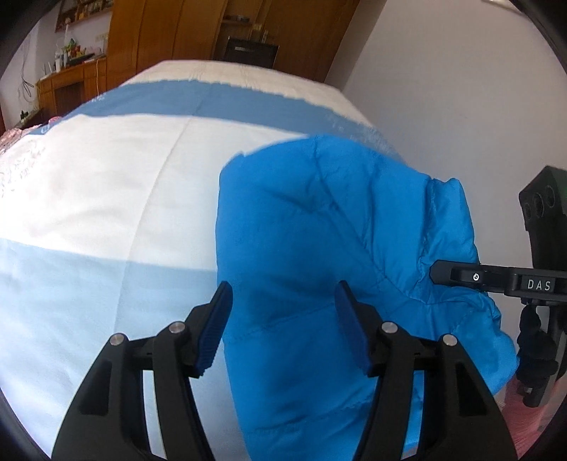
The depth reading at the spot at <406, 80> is 103 cm.
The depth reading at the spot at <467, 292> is 12 cm.
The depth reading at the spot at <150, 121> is 33 cm.
